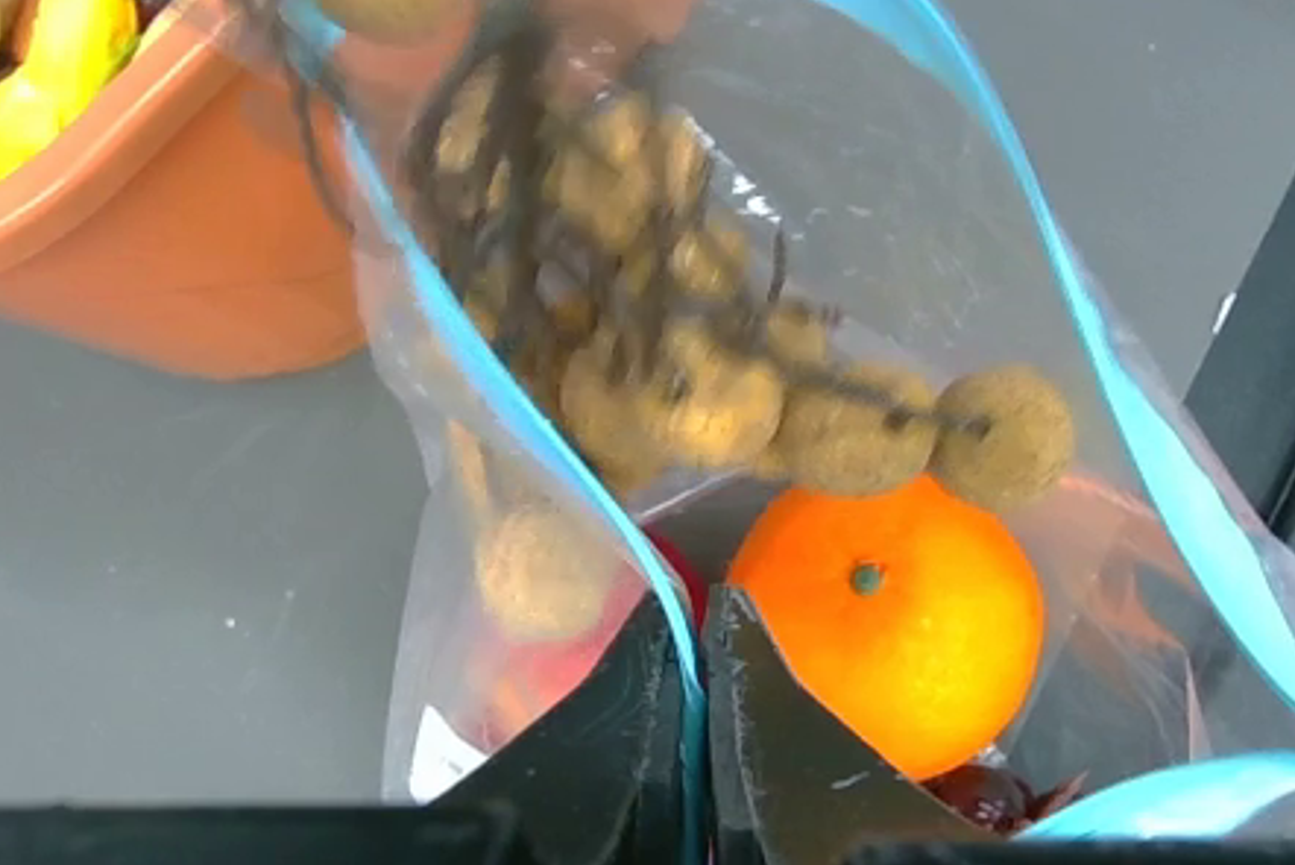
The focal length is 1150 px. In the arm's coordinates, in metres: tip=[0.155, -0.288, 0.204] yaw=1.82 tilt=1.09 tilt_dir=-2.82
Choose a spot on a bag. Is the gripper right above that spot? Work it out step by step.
Bag: at (845, 136)
Where the gripper would land: (789, 672)
Gap right in the picture ≈ 0.021 m
Gap up in the picture ≈ 0.154 m
Picture right, in the arm's axes = (cos(yaw), sin(yaw)) = (cos(1.82), sin(1.82)) = (-0.247, 0.969)
Picture up, in the arm's axes = (-sin(yaw), cos(yaw)) = (-0.969, -0.247)
Move = gap right · picture right + gap up · picture up = 0.021 · (-0.247, 0.969) + 0.154 · (-0.969, -0.247) = (-0.154, -0.018) m
Goal = tip + move = (0.155, -0.288) + (-0.154, -0.018) = (0.001, -0.306) m
Distance to move = √((-0.154)² + (-0.018)²) = 0.155 m
Lined up (within 0.02 m)? 0.155 ≥ 0.02, so no
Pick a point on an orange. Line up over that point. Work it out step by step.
Orange: at (898, 599)
Where the gripper would land: (789, 672)
Gap right in the picture ≈ 0.029 m
Gap up in the picture ≈ 0.012 m
Picture right, in the arm's axes = (cos(yaw), sin(yaw)) = (cos(1.82), sin(1.82)) = (-0.247, 0.969)
Picture up, in the arm's axes = (-sin(yaw), cos(yaw)) = (-0.969, -0.247)
Move = gap right · picture right + gap up · picture up = 0.029 · (-0.247, 0.969) + 0.012 · (-0.969, -0.247) = (-0.019, 0.025) m
Goal = tip + move = (0.155, -0.288) + (-0.019, 0.025) = (0.136, -0.263) m
Distance to move = √((-0.019)² + 0.025²) = 0.031 m
Lined up before the move (within 0.02 m)? 0.031 ≥ 0.02, so no
